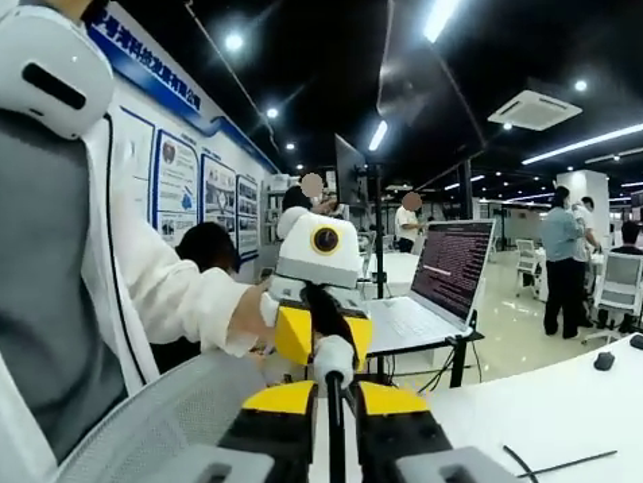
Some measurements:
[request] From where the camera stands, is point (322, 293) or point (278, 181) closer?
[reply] Point (322, 293)
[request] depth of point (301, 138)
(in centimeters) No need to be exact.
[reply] 425 centimetres
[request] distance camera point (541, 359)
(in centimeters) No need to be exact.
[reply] 174 centimetres
